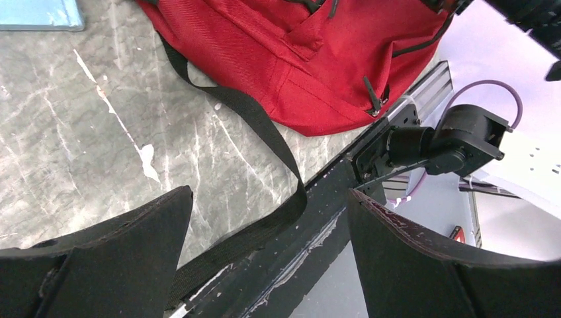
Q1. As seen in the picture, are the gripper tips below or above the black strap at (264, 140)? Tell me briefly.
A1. In the picture, the gripper tips are below the black strap at (264, 140).

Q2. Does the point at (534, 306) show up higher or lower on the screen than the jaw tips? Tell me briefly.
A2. In the shot, the point at (534, 306) appears lower than the jaw tips.

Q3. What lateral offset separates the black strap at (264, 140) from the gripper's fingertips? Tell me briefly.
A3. About 0.3 inches to the left, I think.

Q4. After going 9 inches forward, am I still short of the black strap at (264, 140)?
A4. no

